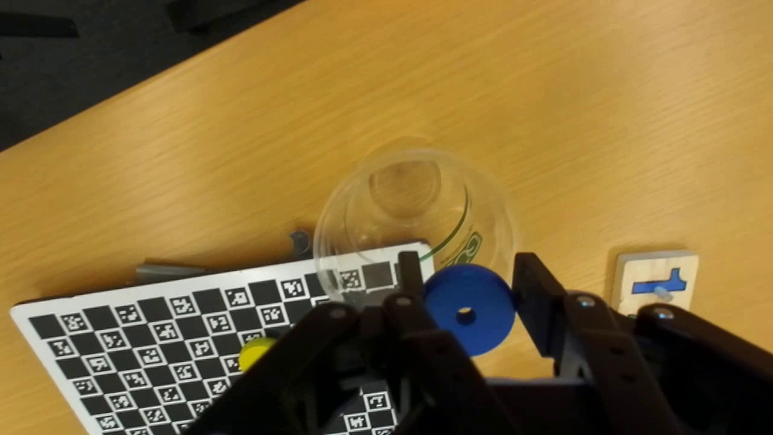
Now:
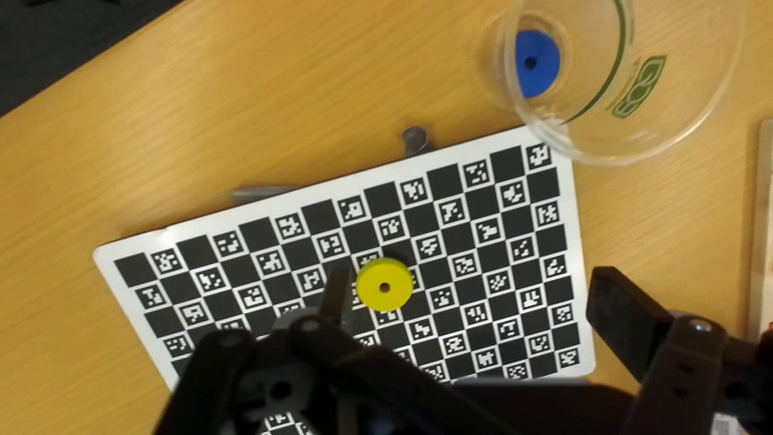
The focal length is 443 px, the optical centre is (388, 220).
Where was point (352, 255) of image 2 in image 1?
[238, 332]
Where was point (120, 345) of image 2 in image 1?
[38, 378]
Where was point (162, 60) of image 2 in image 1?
[74, 158]
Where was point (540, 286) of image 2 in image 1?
hidden
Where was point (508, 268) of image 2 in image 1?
hidden
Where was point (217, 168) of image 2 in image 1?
[123, 249]
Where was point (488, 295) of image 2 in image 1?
hidden
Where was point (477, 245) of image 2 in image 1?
hidden
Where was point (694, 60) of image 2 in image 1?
[553, 205]
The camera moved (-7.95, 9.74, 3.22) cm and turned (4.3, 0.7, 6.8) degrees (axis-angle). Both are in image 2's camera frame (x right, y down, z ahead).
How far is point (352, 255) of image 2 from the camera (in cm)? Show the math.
In image 1: (238, 332)
Lens distortion: small
With the camera's turn undone = (238, 332) rotated by (-4.3, -0.7, -6.8) degrees = (245, 387)
Shift in y = 387 - 255 = 132 px
Pixels from centre = 387 - 220 = 167 px
Depth = (focal length * move down - pixels from centre * move ahead) / shift = (443 * 9.74 - 167 * 3.22) / 132 = (4314.82 - 537.74) / 132 = 3777.08 / 132 = 28.6 cm
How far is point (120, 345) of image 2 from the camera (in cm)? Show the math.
In image 1: (38, 378)
Lens distortion: small
With the camera's turn undone = (38, 378) rotated by (-4.3, -0.7, -6.8) degrees = (41, 461)
Shift in y = 461 - 345 = 116 px
Pixels from centre = 461 - 220 = 241 px
Depth = (focal length * move down - pixels from centre * move ahead) / shift = (443 * 9.74 - 241 * 3.22) / 116 = (4314.82 - 776.02) / 116 = 3538.8 / 116 = 30.5 cm
